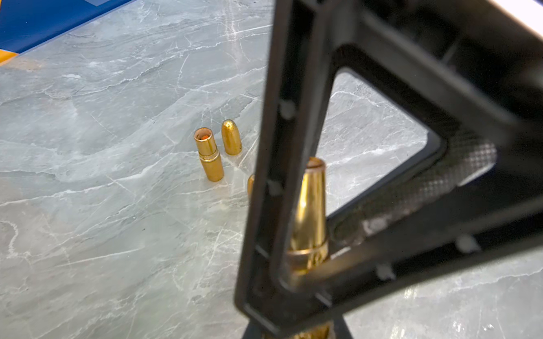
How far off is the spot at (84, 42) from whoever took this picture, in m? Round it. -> 0.44 meters
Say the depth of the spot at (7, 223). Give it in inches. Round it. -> 11 inches
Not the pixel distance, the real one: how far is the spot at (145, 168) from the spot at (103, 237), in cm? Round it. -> 7 centimeters
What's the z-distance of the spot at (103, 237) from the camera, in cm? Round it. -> 26 centimeters
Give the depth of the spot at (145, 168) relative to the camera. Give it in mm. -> 306 millimeters
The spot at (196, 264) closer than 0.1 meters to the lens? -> no
